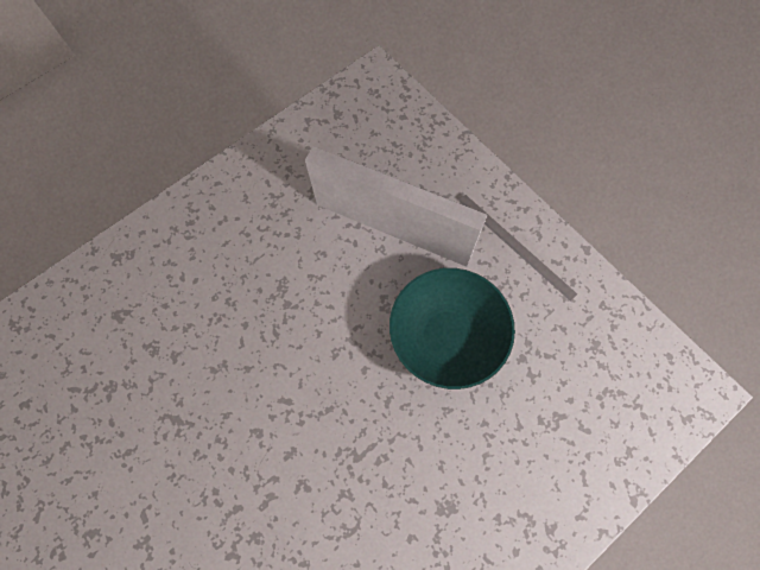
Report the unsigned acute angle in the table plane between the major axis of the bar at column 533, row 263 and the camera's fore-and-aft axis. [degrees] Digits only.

40

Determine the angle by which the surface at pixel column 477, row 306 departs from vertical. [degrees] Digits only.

47

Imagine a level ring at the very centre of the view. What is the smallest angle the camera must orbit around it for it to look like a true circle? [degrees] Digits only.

19

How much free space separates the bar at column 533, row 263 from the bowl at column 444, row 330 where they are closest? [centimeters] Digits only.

8

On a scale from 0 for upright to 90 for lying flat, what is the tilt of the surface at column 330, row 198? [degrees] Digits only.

0

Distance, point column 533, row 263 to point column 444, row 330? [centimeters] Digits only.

14

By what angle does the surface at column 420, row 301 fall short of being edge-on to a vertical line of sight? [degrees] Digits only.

44

